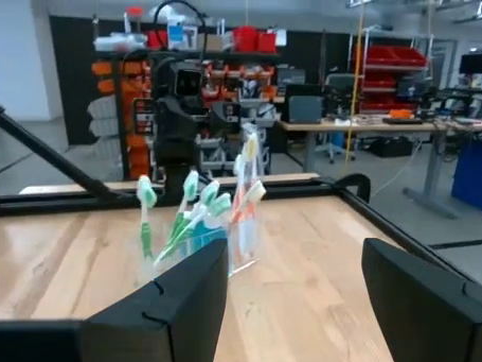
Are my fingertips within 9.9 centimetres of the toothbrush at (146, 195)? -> No.
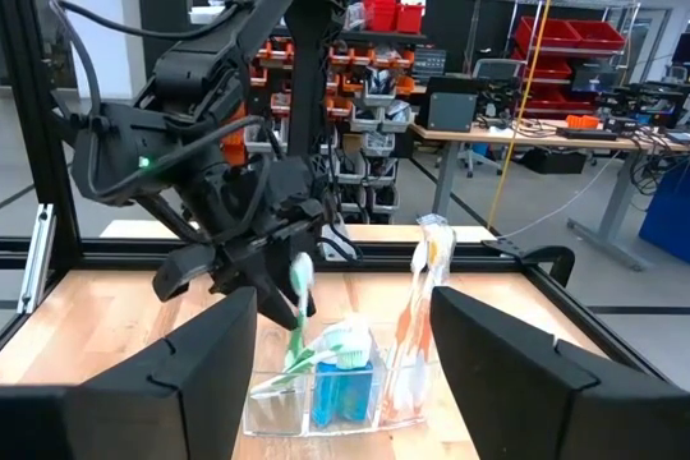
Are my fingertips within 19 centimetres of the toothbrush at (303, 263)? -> No.
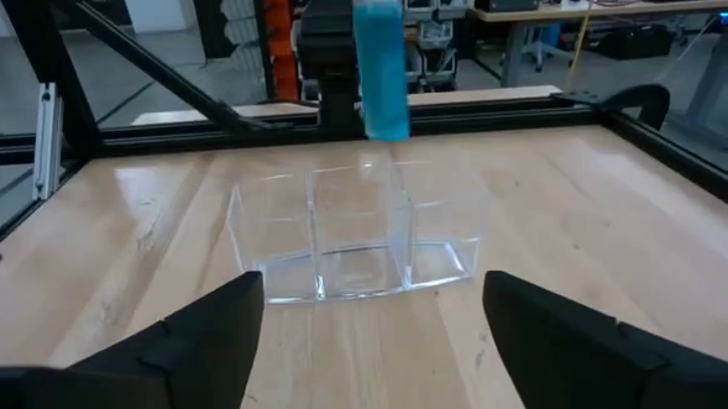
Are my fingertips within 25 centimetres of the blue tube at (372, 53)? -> Yes.
